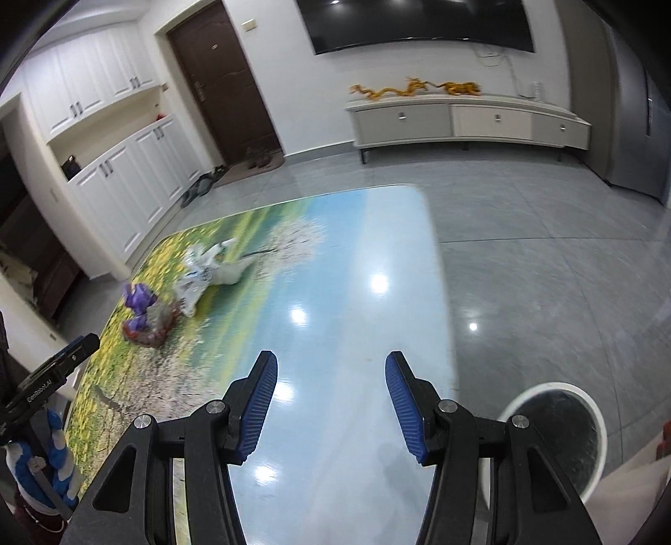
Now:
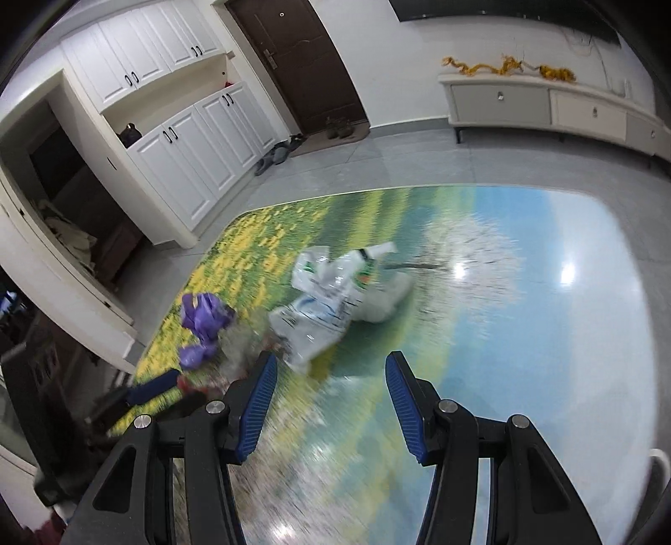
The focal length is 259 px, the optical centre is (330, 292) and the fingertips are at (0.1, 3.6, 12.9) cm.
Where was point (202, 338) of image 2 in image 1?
[137, 312]
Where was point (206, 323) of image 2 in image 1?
[140, 299]
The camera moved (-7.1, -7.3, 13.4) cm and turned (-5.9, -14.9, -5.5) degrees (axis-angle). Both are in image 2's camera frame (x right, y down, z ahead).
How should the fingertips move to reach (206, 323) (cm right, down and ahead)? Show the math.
Match in image 1: (140, 299)
Lens distortion: large, but it has little effect on this depth
Corrected for the turn = (140, 299) rotated by (5.9, 14.9, 5.5) degrees = (229, 260)
Shift in y = 260 - 323 = -63 px
Pixels from centre = 260 - 292 = -32 px
Depth = (focal length * move down - pixels from centre * move ahead) / shift = (259 * (-7.3) - (-32) * 13.4) / (-63) = (-1890.7 - (-428.8)) / (-63) = -1461.9 / (-63) = 23.2 cm
Right of the camera ≈ -12.2 cm
Down from the camera ≈ 3.0 cm
Offset = (right, down, depth) - fingertips = (-12.2, 3.0, 23.2) - (0.1, 3.6, 12.9) = (-12.3, -0.6, 10.3) cm
Between the fingers? no
